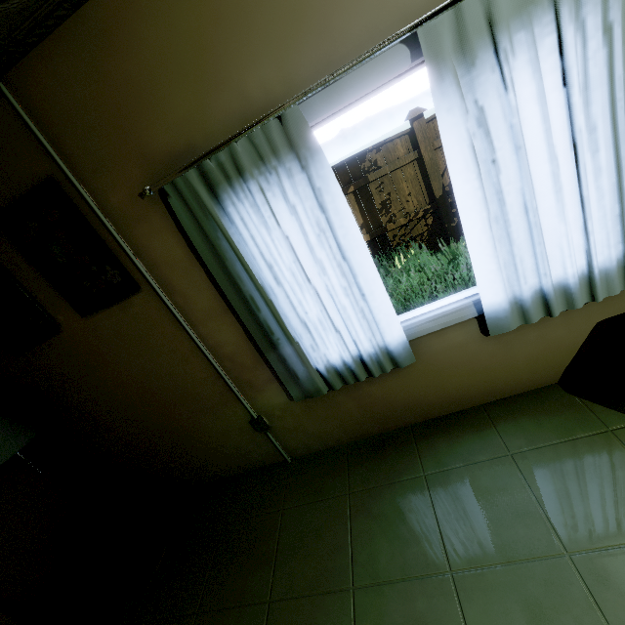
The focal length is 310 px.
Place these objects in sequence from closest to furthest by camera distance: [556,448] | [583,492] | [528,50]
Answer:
[528,50] < [583,492] < [556,448]

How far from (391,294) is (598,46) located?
3894 mm

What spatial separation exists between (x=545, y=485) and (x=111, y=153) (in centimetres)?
275

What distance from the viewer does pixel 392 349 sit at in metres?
1.91

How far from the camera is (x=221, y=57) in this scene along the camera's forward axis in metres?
1.35

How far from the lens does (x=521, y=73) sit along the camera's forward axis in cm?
127

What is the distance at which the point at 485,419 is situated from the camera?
2.04 metres

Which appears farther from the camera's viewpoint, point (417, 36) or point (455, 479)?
point (455, 479)

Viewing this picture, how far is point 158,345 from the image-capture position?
208 centimetres

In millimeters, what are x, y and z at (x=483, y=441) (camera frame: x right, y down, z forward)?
(1053, 795, 1920)

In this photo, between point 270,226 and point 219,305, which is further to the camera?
point 219,305

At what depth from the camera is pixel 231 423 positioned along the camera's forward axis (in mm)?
2377

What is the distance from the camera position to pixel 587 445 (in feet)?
5.41

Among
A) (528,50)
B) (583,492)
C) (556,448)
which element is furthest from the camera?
(556,448)

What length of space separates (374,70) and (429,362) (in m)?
1.59

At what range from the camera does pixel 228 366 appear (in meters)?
2.13

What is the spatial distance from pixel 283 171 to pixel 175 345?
131 centimetres

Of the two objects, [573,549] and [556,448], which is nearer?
[573,549]

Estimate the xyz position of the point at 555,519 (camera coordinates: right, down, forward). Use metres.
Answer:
(1.14, 0.97, 1.46)

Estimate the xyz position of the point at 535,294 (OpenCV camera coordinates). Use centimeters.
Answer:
(122, -10, 171)

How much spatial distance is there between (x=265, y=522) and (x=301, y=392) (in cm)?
94

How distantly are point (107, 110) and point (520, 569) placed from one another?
2.80 m

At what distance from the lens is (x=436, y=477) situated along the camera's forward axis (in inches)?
73.9
